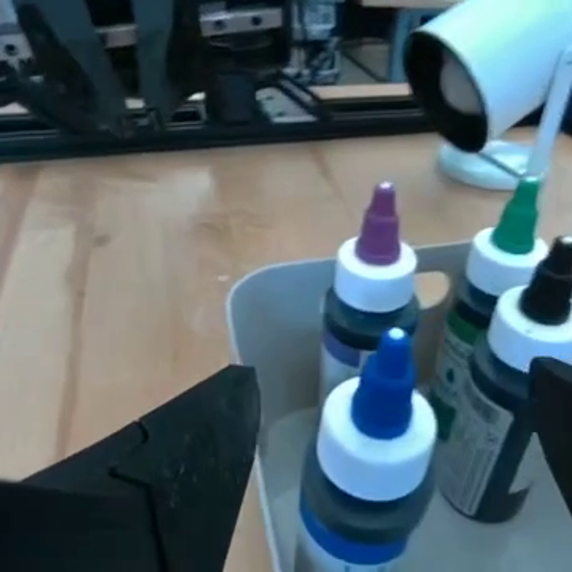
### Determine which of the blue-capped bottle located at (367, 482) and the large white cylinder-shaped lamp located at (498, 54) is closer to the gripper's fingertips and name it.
The blue-capped bottle

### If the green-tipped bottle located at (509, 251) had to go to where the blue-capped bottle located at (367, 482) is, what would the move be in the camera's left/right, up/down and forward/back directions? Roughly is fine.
0.05 m left, 0.06 m down, 0.06 m back

